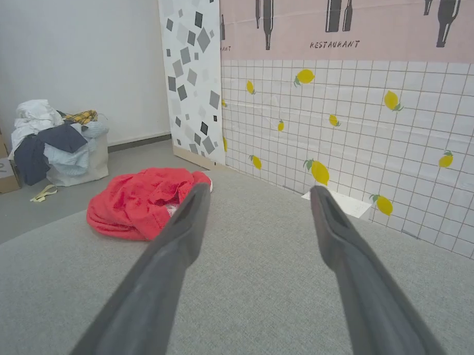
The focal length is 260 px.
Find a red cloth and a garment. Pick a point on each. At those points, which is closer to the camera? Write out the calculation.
Red cloth: at (126, 211), depth: about 36.7 cm
Garment: at (32, 166), depth: about 123.8 cm
Depths: 36.7 < 123.8
Closer: red cloth
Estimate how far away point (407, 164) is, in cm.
77.9
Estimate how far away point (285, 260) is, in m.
0.323
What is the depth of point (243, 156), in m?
1.294
